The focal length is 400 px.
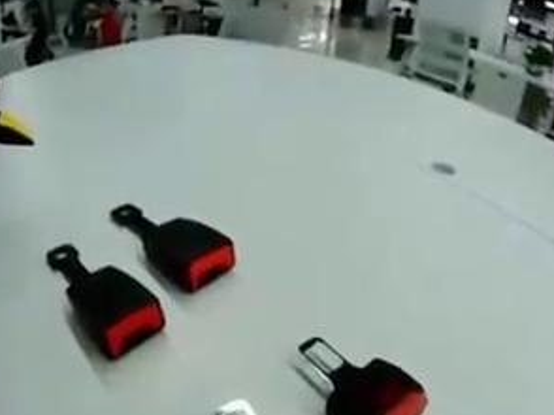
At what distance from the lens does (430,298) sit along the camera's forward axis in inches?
13.01

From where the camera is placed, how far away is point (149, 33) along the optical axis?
4.64 metres

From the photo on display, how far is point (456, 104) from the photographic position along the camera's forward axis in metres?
1.00

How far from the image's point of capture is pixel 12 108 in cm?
84.2

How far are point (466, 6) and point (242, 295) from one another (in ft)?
16.11

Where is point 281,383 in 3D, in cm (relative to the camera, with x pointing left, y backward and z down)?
(-0.4, -24.6, 11.6)

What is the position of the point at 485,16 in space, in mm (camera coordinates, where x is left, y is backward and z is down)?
(-2377, -3857, -2361)

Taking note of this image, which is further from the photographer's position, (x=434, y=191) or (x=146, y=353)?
(x=434, y=191)

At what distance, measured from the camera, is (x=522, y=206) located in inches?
20.46

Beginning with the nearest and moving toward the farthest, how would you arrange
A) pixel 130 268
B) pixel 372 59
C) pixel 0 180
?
pixel 130 268 < pixel 0 180 < pixel 372 59

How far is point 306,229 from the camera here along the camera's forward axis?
406 millimetres

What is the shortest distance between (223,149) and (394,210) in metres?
0.26

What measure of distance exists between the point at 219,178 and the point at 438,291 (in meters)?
0.29

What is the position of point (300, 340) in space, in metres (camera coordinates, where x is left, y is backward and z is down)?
(-0.018, -0.280, 0.096)

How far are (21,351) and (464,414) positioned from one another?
1.091ft

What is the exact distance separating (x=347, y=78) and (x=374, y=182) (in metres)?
0.66

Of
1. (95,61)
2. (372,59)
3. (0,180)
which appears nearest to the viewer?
(0,180)

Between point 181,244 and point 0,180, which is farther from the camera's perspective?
point 0,180

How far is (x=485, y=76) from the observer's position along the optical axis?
2.75m

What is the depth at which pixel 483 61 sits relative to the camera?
107.98 inches

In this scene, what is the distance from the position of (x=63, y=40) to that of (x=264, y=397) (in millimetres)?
5749

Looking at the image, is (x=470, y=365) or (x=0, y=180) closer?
(x=470, y=365)

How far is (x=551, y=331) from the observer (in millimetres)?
306
